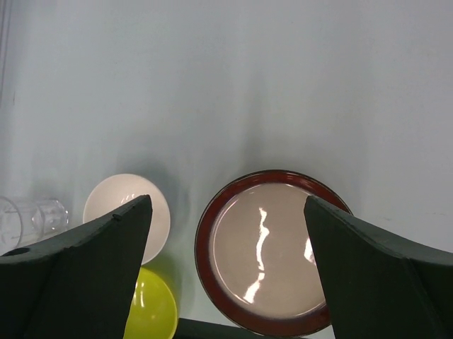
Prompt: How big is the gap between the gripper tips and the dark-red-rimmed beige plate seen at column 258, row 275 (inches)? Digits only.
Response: 9.7

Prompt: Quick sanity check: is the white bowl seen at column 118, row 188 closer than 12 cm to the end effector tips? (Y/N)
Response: N

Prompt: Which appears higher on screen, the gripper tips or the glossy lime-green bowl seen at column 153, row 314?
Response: the gripper tips

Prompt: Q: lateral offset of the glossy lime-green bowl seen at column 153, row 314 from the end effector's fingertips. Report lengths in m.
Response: left 0.099

